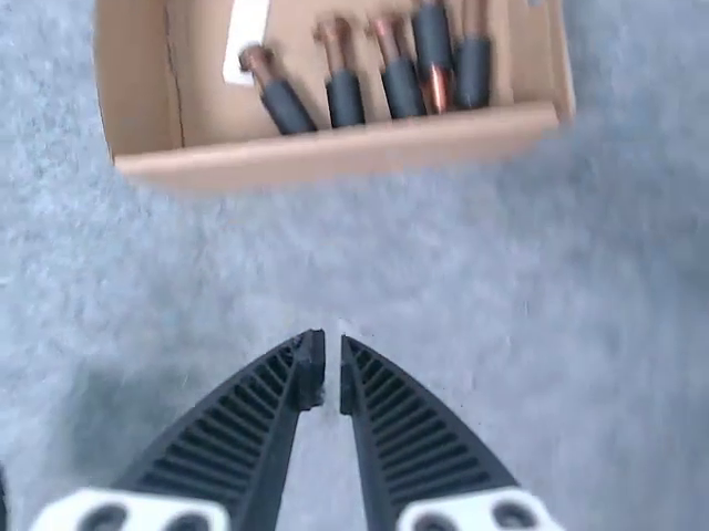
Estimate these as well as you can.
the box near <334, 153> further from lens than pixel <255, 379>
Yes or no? Yes
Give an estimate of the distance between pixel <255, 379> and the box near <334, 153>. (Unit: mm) 133
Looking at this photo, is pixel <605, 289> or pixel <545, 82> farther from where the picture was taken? pixel <605, 289>
